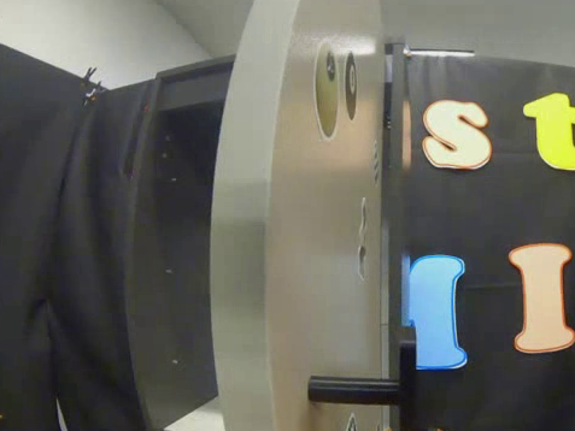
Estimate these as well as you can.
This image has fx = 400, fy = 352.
Between the surface at (403, 18) and the surface at (238, 338), the more distant from the lens is the surface at (403, 18).
The distance separating the surface at (238, 338) and the surface at (230, 414) is roughly 1 inch.
From the viewpoint of this photo, the surface at (230, 414) is 4 inches away.
Measured from the camera, the surface at (274, 89) is 4 inches away.
